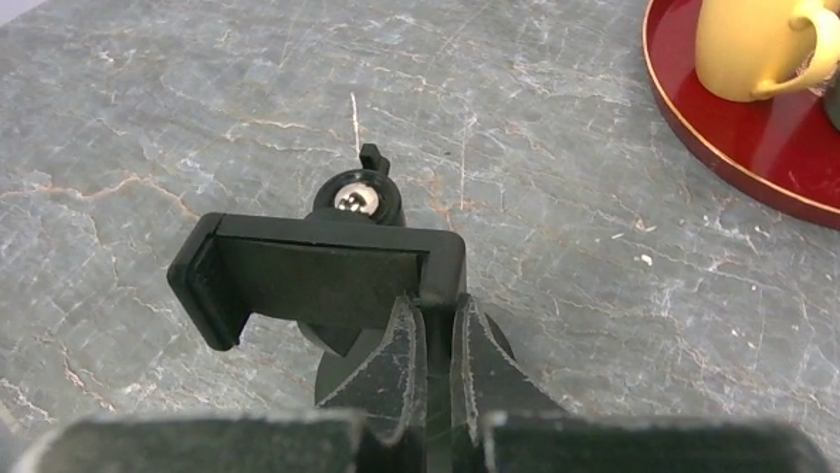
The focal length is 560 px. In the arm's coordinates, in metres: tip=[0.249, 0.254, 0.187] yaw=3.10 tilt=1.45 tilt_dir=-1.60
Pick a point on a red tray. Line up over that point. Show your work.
Red tray: pixel (776, 148)
Going straight down, the gripper lands at: (444, 311)
Gap right in the image: about 0.211 m
Gap up in the image: about 0.190 m
Image right, in the arm's axes = (cos(yaw), sin(yaw)) = (cos(3.10), sin(3.10)) = (-0.999, 0.042)
Image up, in the arm's axes = (-sin(yaw), cos(yaw)) = (-0.042, -0.999)
Move = gap right * image right + gap up * image up = 0.211 * (-0.999, 0.042) + 0.190 * (-0.042, -0.999) = (-0.219, -0.181) m
Target = tip + move = (0.249, 0.254) + (-0.219, -0.181) = (0.030, 0.073) m
Distance to move = sqrt((-0.219)^2 + (-0.181)^2) = 0.284 m
Lined up already (within 0.02 m)? 0.284 >= 0.02, so no
